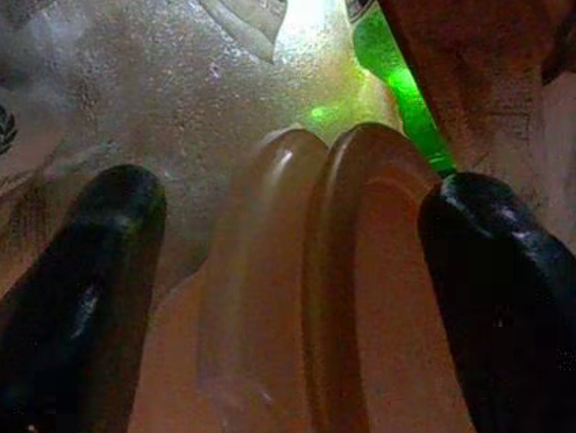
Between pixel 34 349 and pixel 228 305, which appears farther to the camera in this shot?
pixel 228 305

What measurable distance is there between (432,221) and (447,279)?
0.011 meters

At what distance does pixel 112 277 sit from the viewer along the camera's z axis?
6.9 centimetres

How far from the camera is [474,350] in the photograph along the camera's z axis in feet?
0.279

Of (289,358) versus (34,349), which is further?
(289,358)

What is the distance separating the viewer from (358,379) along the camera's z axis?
0.104 meters

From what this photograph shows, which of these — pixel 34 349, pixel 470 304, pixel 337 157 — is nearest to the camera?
pixel 34 349

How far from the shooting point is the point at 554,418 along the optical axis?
2.60 inches

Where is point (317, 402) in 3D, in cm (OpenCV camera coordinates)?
(0.5, 3.1, 9.6)

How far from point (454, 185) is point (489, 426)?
3.8 cm

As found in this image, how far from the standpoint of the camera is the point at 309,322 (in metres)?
0.101

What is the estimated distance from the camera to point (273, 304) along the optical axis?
10.2 centimetres

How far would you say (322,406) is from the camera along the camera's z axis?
9.6 cm

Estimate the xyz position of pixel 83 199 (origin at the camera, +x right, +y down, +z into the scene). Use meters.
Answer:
(-0.032, -0.003, 0.085)

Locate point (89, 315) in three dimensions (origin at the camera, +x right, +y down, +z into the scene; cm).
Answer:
(-2.3, 1.1, 6.3)

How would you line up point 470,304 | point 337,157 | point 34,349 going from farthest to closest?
point 337,157 > point 470,304 > point 34,349

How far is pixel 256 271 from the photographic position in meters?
0.103

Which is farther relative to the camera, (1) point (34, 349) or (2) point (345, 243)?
(2) point (345, 243)

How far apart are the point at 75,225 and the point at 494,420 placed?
0.063 meters

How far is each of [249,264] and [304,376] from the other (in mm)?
22

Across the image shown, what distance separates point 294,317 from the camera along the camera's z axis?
0.335 ft
